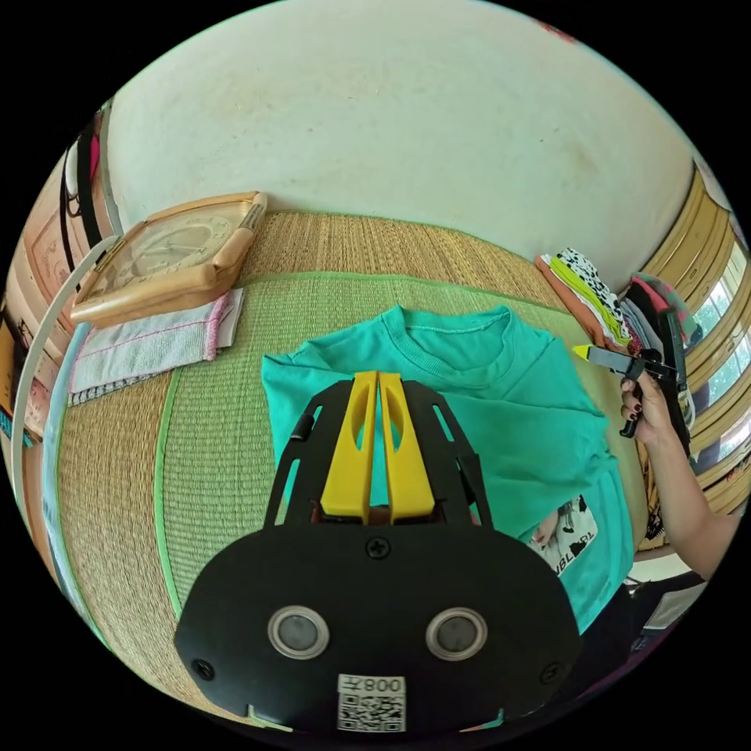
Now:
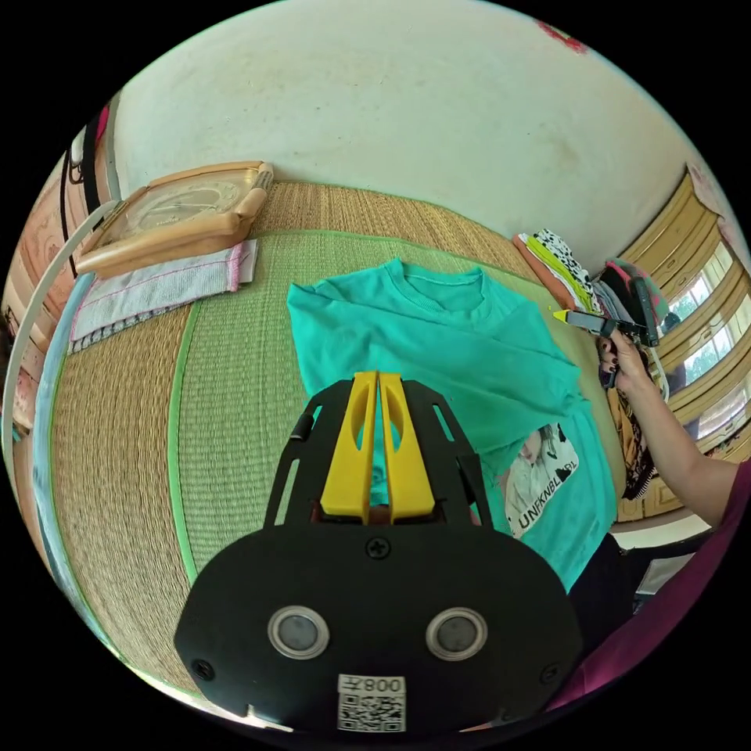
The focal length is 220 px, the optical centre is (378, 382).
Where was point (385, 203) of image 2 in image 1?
[392, 231]
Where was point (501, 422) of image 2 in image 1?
[510, 512]
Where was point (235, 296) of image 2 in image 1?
[214, 364]
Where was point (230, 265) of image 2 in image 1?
[208, 327]
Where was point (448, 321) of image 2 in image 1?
[458, 386]
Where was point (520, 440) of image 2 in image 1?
[533, 527]
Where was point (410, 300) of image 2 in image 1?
[412, 361]
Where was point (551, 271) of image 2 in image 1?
[578, 296]
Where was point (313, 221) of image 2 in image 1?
[308, 260]
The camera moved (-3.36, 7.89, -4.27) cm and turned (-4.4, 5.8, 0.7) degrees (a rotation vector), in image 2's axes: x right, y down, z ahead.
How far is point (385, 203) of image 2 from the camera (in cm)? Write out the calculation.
Same point in image 1: (392, 231)
Lens distortion: too large to triangulate
Estimated depth: about 47.4 cm
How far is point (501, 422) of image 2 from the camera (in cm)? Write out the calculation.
Same point in image 1: (510, 512)
Lens distortion: too large to triangulate
Estimated depth: about 27.0 cm
